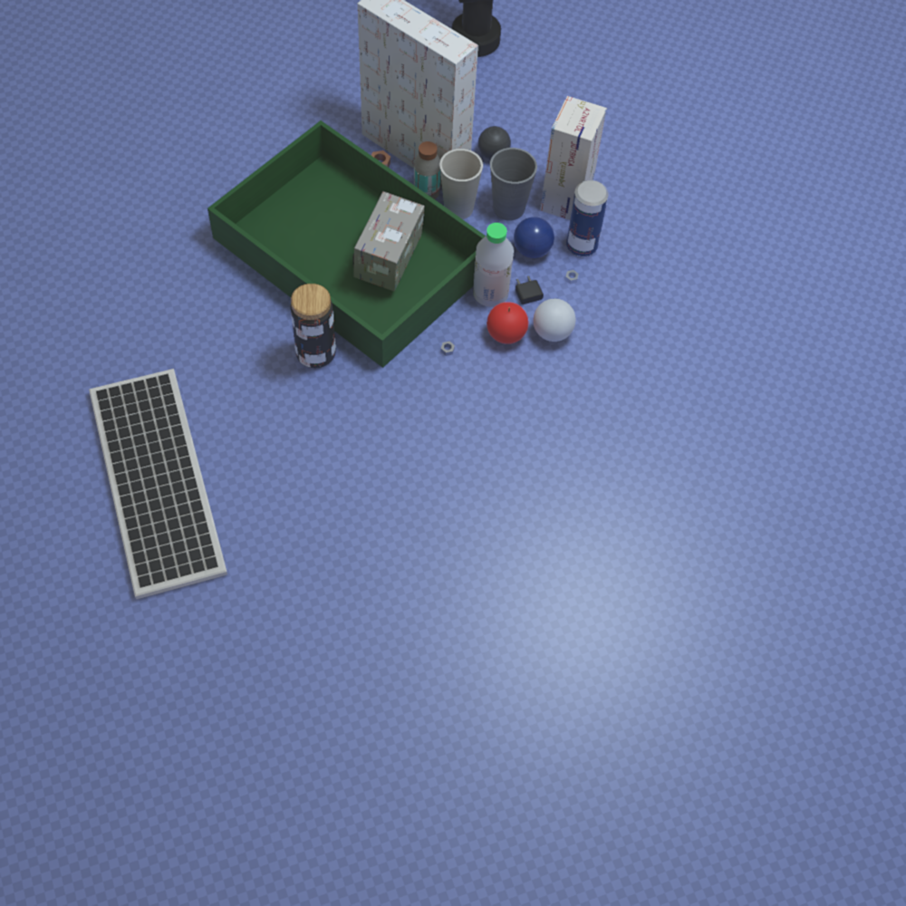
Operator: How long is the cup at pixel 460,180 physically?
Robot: 0.1 meters
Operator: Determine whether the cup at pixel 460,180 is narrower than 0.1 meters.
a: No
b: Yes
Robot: b
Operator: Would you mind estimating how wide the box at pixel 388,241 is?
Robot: 0.1 meters
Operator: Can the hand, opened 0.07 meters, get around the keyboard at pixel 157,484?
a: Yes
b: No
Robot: b
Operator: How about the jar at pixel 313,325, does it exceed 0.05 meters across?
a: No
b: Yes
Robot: b
